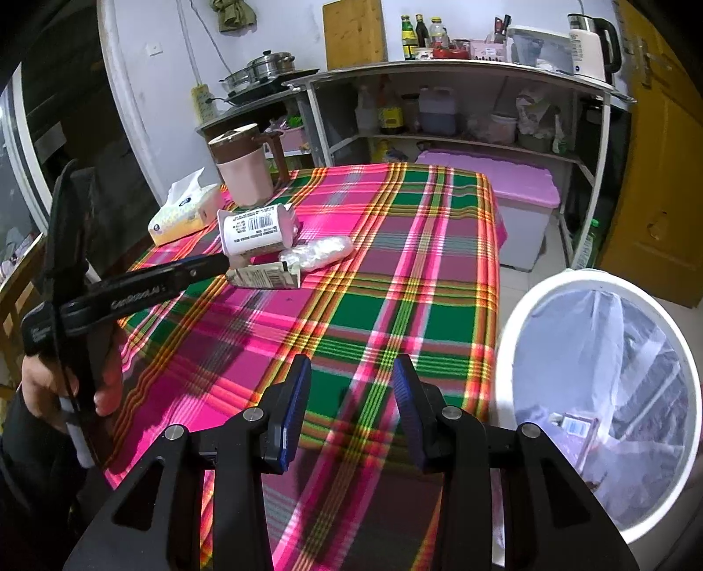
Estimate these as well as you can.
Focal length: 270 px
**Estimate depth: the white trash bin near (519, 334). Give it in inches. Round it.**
7 in or so.

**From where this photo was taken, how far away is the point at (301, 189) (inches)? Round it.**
The depth is 17 in.

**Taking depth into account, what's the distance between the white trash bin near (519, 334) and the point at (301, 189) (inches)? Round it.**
It's about 15 in.

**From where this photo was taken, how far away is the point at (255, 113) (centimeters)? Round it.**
The camera is 104 cm from the point at (255, 113).

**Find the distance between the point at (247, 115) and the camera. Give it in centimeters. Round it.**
The point at (247, 115) sits about 106 cm away.

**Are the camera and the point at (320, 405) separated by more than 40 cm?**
no

